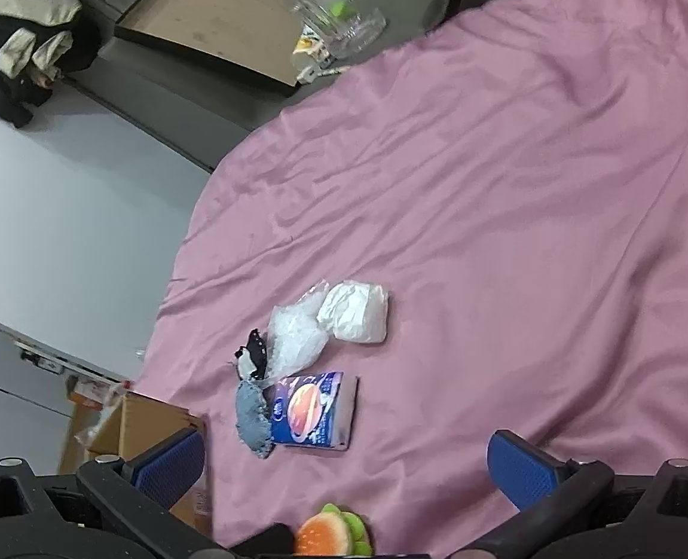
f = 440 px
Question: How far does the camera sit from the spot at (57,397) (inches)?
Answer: 86.7

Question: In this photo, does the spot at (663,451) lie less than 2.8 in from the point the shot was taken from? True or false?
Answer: false

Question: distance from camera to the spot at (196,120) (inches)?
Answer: 60.2

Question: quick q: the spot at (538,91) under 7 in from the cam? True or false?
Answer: false

